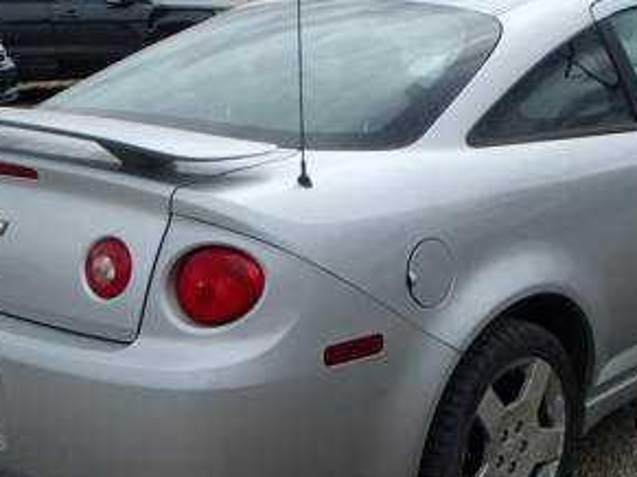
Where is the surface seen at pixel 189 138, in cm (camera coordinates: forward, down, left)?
(287, -24, 31)

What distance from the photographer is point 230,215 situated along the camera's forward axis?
101 inches

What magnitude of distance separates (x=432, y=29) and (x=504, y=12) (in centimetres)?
22

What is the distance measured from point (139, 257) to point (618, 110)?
5.40 feet

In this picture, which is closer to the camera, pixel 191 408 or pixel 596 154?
pixel 191 408

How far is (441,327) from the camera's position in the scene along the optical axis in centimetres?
278

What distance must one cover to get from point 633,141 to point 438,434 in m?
1.20

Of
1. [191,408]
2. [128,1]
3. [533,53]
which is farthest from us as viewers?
[128,1]

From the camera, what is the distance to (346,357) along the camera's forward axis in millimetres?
2611

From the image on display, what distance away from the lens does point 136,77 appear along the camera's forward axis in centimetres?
375

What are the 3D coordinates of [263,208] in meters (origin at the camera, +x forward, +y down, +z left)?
(2.59, -0.06, 0.12)

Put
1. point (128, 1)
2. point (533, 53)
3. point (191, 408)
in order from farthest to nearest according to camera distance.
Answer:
point (128, 1), point (533, 53), point (191, 408)

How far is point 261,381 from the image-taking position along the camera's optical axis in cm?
251

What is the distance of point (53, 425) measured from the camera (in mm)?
2673

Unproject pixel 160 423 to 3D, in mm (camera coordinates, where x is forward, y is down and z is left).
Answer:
(2514, 388, 330)

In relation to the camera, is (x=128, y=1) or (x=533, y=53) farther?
(x=128, y=1)

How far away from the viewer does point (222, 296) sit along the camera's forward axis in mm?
2554

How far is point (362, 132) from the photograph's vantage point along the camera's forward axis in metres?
3.00

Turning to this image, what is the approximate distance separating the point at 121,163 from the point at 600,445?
2011mm

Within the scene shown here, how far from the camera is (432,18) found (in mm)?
3561

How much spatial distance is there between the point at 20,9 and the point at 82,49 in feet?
2.75

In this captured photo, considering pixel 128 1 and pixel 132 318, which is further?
pixel 128 1

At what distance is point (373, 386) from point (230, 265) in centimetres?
43
